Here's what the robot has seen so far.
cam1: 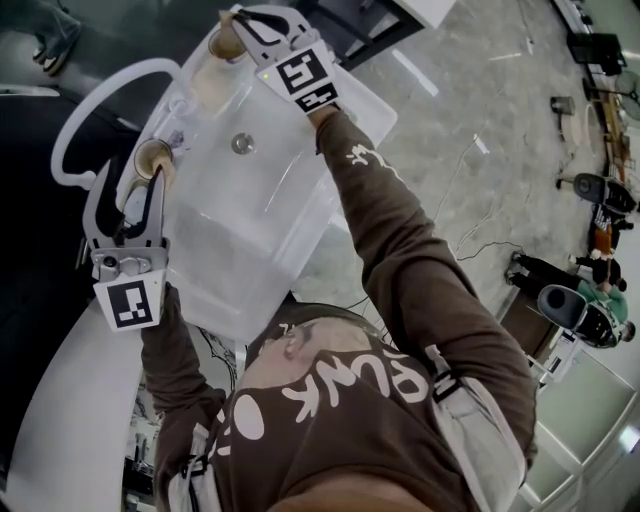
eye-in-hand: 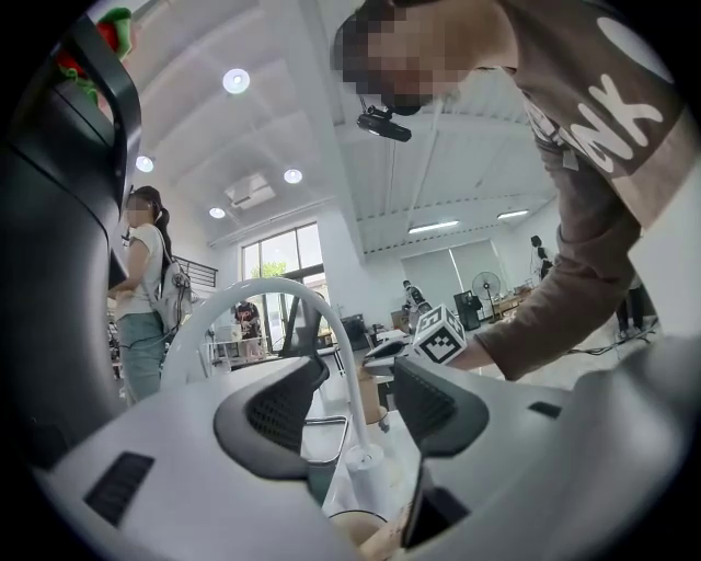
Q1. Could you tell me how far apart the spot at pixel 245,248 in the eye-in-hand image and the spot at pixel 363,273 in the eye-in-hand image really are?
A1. Straight line: 11 ft.

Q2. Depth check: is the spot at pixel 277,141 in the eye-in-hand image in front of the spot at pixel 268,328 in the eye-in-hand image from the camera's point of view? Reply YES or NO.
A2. YES

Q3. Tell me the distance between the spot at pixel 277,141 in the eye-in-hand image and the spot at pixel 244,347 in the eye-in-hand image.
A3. It comes to 12 ft.

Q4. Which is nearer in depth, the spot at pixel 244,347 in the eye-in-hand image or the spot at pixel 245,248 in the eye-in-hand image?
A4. Closer: the spot at pixel 244,347 in the eye-in-hand image

